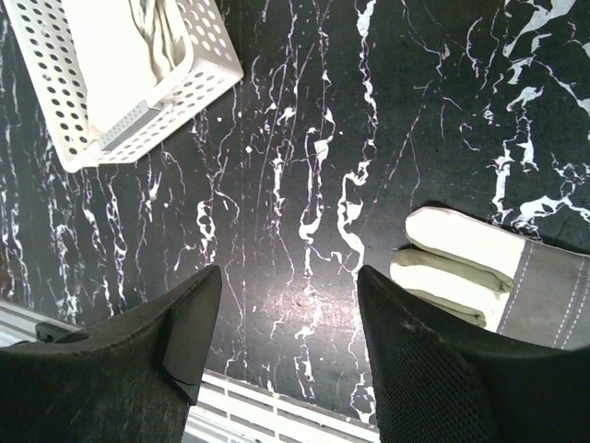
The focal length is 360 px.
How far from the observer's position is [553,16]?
0.769 feet

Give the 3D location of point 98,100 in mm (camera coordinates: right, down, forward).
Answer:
(-221, -140, 401)

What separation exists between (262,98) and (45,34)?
0.928 ft

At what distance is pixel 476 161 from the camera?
26.7 centimetres

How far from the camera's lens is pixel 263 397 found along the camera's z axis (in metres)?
0.396

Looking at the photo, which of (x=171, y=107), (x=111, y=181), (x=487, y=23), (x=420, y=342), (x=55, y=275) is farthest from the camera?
(x=55, y=275)

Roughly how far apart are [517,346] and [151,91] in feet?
1.033

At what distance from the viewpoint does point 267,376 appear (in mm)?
389

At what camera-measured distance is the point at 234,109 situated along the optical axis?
1.199ft

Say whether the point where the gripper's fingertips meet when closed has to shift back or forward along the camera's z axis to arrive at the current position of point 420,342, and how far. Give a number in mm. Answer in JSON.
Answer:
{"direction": "back", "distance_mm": 72}

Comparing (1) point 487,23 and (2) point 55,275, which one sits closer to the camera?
(1) point 487,23

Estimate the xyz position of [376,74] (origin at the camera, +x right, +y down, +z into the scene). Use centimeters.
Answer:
(6.6, -12.3, 29.3)

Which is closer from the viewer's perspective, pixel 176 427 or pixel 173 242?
pixel 176 427

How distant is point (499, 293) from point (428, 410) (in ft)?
0.731

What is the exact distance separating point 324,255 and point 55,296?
49.0 centimetres

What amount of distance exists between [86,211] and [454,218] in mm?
481

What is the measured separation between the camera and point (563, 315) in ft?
0.791

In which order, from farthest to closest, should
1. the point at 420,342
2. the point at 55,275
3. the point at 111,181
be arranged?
the point at 55,275 > the point at 111,181 > the point at 420,342

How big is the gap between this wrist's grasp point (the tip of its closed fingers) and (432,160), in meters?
0.186

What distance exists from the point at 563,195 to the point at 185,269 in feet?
1.214

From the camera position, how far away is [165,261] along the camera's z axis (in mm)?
443

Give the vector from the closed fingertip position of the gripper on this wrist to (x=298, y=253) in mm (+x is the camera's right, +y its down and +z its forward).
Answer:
(5, 7, 201)

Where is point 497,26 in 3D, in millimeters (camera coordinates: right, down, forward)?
(141, -139, 250)

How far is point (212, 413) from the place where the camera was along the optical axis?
437 millimetres

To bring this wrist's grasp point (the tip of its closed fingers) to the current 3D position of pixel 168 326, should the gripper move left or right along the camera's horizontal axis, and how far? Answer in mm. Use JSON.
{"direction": "left", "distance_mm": 28}

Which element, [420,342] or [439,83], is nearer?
[420,342]

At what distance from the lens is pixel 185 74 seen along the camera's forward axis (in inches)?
11.14
